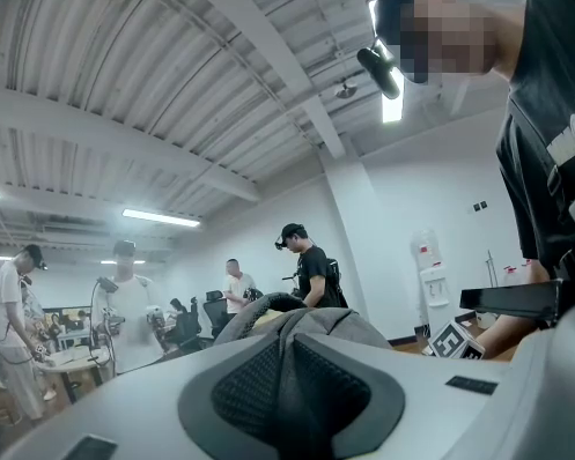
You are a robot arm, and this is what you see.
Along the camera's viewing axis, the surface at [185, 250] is 414.2 cm out.
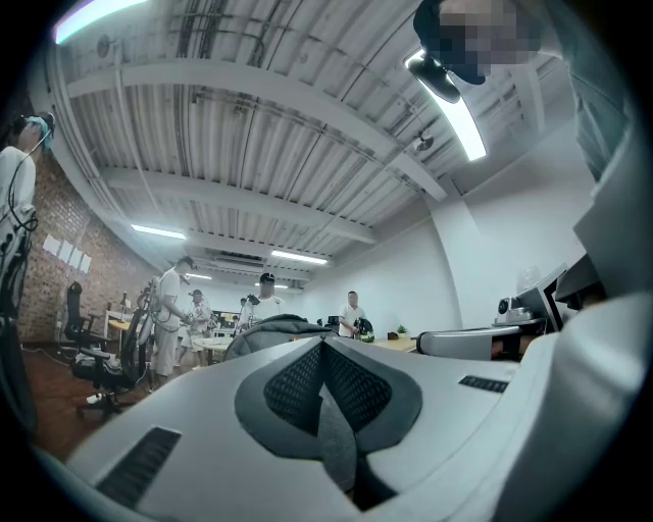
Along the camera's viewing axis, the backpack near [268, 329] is 32.3 cm out.
